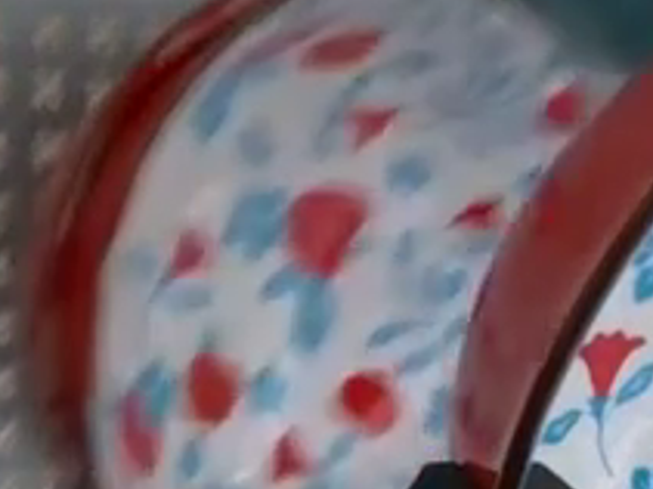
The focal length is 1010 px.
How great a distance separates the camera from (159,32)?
211 mm

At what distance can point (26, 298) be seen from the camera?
0.20 meters

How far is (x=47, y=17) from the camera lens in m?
0.20

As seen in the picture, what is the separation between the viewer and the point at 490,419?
95mm

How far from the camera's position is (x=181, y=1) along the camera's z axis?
0.21 m

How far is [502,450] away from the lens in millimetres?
90

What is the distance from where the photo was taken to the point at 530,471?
3.74 inches
